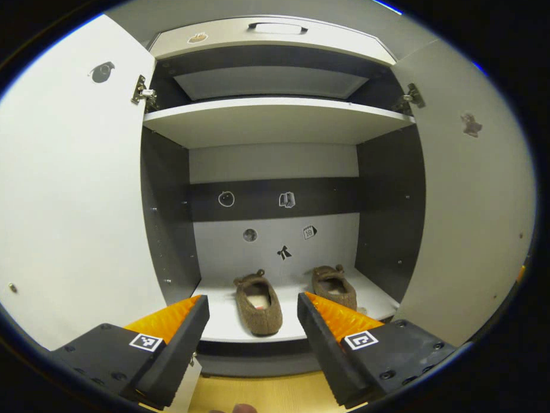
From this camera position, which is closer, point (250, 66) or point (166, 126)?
point (166, 126)

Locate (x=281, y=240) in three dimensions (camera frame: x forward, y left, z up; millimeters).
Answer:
(532, -20, -110)

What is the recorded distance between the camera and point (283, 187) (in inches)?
20.46

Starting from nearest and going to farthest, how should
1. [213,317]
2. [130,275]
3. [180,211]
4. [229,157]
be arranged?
[130,275]
[213,317]
[180,211]
[229,157]

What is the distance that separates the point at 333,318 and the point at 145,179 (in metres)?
0.318

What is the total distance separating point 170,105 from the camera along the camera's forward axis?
1.031 feet

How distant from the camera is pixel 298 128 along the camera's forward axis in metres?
0.395

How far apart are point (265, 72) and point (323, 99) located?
229 mm

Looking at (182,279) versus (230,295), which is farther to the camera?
(230,295)

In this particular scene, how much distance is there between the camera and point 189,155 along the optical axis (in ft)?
1.565

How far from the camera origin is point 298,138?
0.477 m

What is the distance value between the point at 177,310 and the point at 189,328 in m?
0.020

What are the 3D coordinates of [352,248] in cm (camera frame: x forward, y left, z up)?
(56.1, -25.3, -15.0)

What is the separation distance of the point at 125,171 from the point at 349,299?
42.4cm

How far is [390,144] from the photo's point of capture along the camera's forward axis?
37.5 cm

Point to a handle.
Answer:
[276, 27]

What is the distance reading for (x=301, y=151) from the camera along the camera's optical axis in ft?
1.701

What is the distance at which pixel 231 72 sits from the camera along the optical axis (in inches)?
13.77
